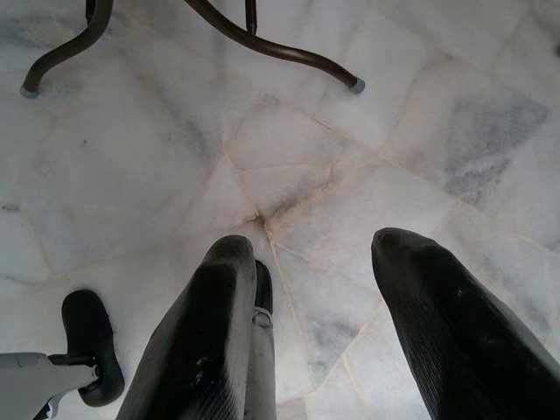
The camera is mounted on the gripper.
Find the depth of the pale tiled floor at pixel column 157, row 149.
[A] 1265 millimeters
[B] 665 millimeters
B
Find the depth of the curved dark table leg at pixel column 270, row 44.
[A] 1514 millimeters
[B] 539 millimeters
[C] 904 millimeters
B
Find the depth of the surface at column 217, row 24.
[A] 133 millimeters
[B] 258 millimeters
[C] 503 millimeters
C
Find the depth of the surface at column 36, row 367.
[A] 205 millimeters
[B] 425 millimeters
B
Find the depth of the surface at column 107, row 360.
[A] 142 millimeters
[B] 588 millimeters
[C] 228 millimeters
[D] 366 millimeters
B
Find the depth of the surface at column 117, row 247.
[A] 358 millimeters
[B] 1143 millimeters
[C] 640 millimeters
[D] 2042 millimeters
C
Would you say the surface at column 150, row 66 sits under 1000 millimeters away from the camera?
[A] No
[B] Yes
B
